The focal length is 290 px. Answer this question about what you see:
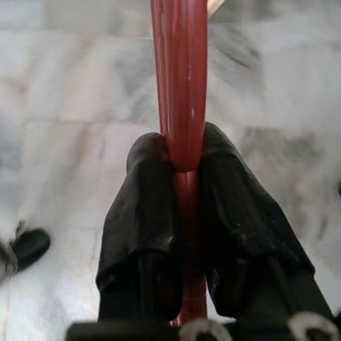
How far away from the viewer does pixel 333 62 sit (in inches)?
36.95

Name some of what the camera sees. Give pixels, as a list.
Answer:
- red hanger (179, 72)

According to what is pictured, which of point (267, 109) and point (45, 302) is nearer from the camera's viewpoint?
point (45, 302)

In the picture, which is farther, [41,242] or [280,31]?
[280,31]

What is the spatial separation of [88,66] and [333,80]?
0.757m

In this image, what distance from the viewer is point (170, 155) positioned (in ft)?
0.235

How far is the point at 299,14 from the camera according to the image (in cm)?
95.1

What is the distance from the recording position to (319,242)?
81.8cm

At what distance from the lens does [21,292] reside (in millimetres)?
633

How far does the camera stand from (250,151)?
2.705 feet

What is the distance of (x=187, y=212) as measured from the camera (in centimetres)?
7.1

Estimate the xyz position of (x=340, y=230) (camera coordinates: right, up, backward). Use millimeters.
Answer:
(481, -170, -843)

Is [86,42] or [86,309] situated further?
[86,42]

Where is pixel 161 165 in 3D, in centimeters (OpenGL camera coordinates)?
(-0.2, 0.1, -6.8)

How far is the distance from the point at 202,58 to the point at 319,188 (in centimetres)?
90.5

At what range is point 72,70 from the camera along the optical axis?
2.548 ft

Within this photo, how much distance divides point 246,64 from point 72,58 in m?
0.520

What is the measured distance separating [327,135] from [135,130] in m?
0.586
